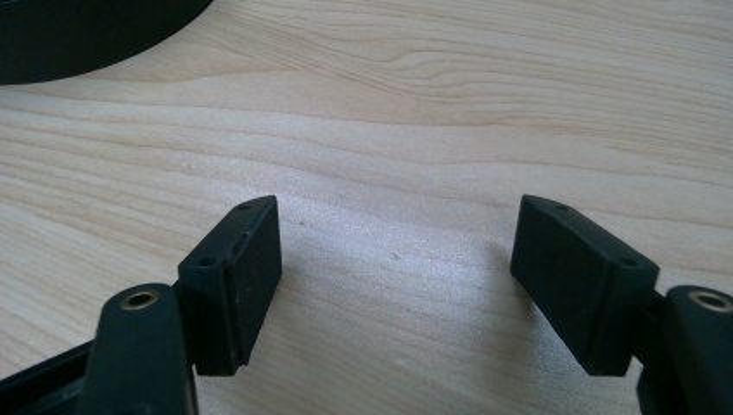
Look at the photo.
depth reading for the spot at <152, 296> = 2.4 inches
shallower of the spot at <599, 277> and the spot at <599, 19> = the spot at <599, 277>
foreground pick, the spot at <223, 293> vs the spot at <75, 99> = the spot at <223, 293>
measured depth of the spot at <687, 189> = 4.5 inches
